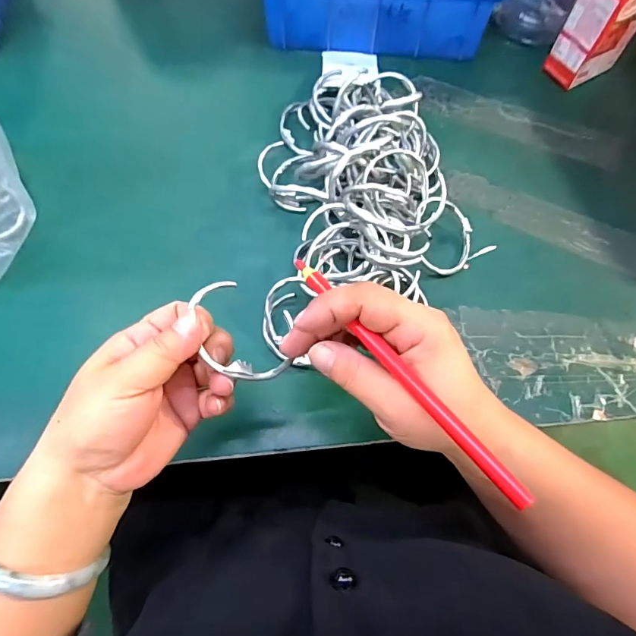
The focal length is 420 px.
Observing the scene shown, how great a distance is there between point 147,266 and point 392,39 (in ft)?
1.107

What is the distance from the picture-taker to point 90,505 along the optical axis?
0.714 feet

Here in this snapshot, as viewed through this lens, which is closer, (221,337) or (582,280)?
(221,337)

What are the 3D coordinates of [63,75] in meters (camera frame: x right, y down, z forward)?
(-0.268, -0.252, 0.469)

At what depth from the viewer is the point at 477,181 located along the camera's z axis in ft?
1.353

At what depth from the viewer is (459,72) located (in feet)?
1.533

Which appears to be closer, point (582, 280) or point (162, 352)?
point (162, 352)

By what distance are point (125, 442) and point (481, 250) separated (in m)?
0.319

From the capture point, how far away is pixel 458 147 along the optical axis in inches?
16.79

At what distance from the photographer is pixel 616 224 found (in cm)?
39.1

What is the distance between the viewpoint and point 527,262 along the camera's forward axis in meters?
0.377

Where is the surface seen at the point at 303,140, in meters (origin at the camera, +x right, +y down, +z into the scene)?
(-0.014, -0.167, 0.418)

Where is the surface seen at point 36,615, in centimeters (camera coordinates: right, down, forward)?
(-14.8, 15.7, 21.3)

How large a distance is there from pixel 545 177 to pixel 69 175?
0.449 metres

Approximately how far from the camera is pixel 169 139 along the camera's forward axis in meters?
0.441

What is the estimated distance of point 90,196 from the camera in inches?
15.74

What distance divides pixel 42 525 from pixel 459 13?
52.9 centimetres

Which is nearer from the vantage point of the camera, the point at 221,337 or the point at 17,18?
the point at 221,337

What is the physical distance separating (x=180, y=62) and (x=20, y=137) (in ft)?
0.596

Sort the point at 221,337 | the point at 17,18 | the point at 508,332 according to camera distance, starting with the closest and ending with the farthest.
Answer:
the point at 221,337 → the point at 508,332 → the point at 17,18

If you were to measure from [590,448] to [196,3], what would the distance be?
49.58 inches

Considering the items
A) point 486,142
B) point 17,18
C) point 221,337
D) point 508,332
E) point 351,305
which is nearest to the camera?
point 351,305

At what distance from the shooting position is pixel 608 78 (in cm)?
46.3
